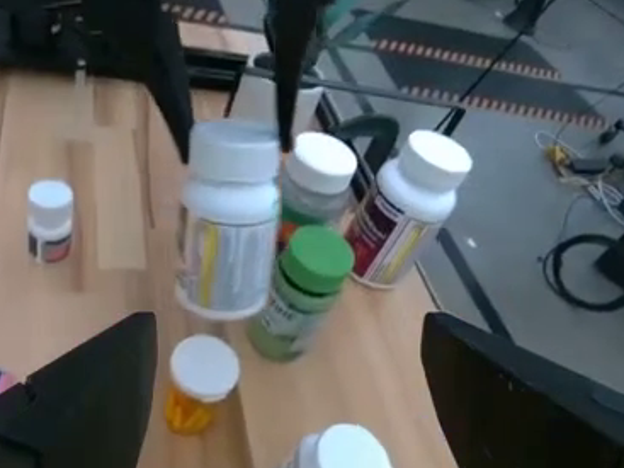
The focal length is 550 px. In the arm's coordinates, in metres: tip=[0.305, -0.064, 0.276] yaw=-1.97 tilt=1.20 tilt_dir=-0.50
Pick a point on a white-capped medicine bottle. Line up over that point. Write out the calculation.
White-capped medicine bottle: pixel (226, 234)
Where the gripper would land: below the picture
Offset right in the picture ≈ 0.004 m
Offset up in the picture ≈ 0.125 m
Picture right, in the arm's axes = (cos(yaw), sin(yaw)) = (cos(-1.97), sin(-1.97)) = (-0.389, -0.921)
Picture up, in the arm's axes = (-sin(yaw), cos(yaw)) = (0.921, -0.389)
Move = offset right * picture right + offset up * picture up = 0.004 * (-0.389, -0.921) + 0.125 * (0.921, -0.389) = (0.114, -0.052) m
New position = tip + move = (0.305, -0.064) + (0.114, -0.052) = (0.419, -0.116) m
Length of the move = sqrt(0.114^2 + (-0.052)^2) = 0.125 m
Lined up before moving (within 0.02 m)? 0.125 >= 0.02, so no
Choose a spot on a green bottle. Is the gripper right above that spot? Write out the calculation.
Green bottle: pixel (313, 266)
Where the gripper would land: below the picture
Offset right in the picture ≈ 0.070 m
Offset up in the picture ≈ 0.172 m
Picture right, in the arm's axes = (cos(yaw), sin(yaw)) = (cos(-1.97), sin(-1.97)) = (-0.389, -0.921)
Picture up, in the arm's axes = (-sin(yaw), cos(yaw)) = (0.921, -0.389)
Move = offset right * picture right + offset up * picture up = 0.070 * (-0.389, -0.921) + 0.172 * (0.921, -0.389) = (0.131, -0.131) m
New position = tip + move = (0.305, -0.064) + (0.131, -0.131) = (0.436, -0.195) m
Length of the move = sqrt(0.131^2 + (-0.131)^2) = 0.185 m
Lined up (within 0.02 m)? 0.185 >= 0.02, so no
